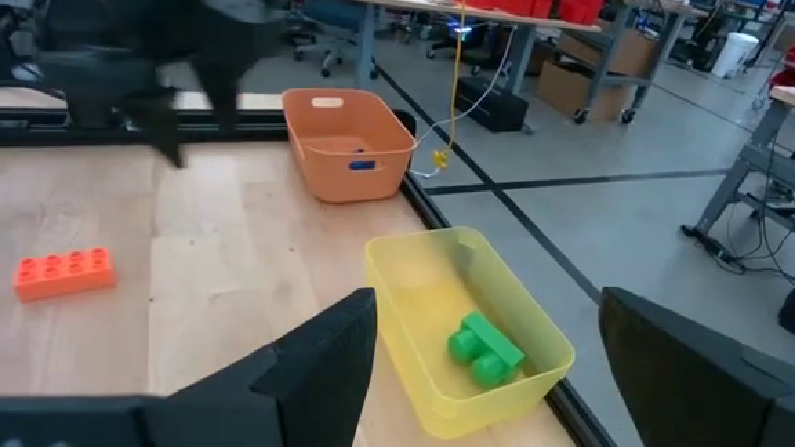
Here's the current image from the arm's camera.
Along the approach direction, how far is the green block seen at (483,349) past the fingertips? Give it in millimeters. 236 mm
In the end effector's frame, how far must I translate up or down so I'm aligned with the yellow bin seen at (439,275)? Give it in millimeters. down 159 mm
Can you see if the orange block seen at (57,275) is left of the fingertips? yep
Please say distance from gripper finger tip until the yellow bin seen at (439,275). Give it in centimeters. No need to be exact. 37 cm
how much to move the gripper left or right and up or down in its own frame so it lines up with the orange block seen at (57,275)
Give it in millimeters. left 335 mm, down 110 mm
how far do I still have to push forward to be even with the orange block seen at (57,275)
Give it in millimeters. 236 mm
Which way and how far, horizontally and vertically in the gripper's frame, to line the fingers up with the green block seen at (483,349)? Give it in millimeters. right 24 mm, down 182 mm
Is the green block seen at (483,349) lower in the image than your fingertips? yep
